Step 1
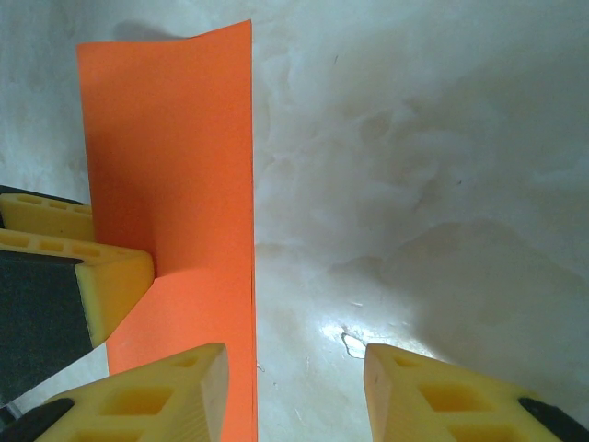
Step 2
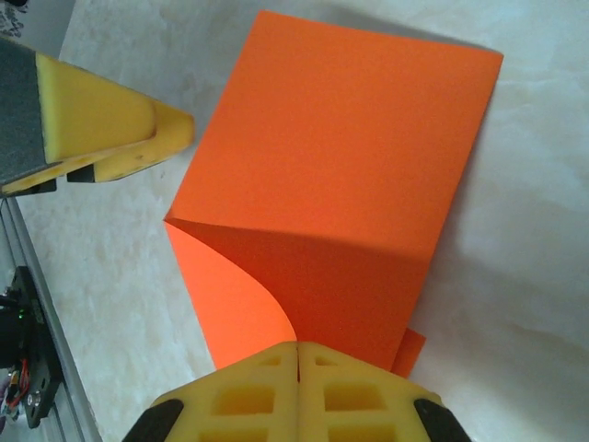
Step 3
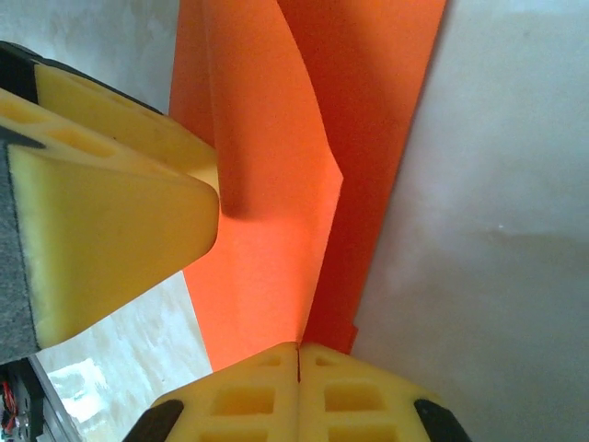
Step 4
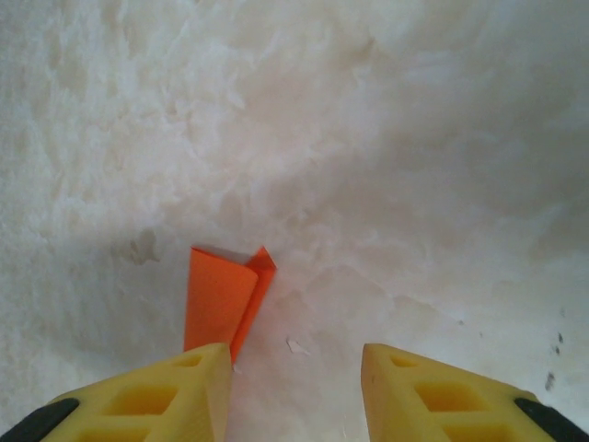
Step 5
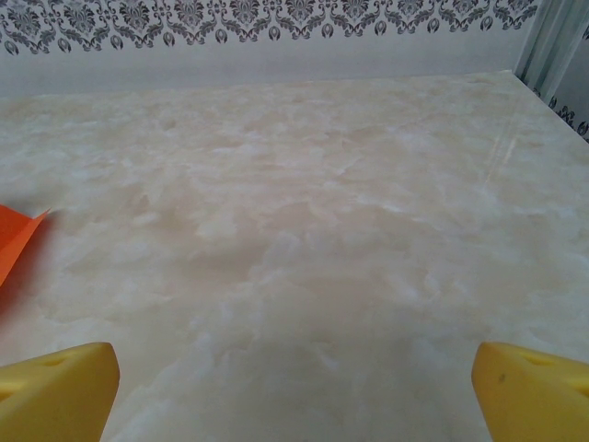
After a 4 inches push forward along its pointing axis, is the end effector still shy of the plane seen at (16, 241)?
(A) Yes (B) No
A
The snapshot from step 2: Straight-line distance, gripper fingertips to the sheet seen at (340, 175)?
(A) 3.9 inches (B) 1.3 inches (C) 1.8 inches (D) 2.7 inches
D
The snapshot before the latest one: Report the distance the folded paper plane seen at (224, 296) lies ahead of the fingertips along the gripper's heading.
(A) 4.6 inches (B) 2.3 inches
A
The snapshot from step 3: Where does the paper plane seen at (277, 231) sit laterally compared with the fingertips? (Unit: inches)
0.2 inches left
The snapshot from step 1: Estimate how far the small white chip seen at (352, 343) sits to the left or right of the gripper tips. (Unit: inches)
0.7 inches right
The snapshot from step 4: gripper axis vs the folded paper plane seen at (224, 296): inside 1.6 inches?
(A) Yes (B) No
B
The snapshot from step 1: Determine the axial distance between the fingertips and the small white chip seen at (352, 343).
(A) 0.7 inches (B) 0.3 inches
A
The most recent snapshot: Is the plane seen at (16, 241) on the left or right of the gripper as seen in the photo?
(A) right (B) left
B
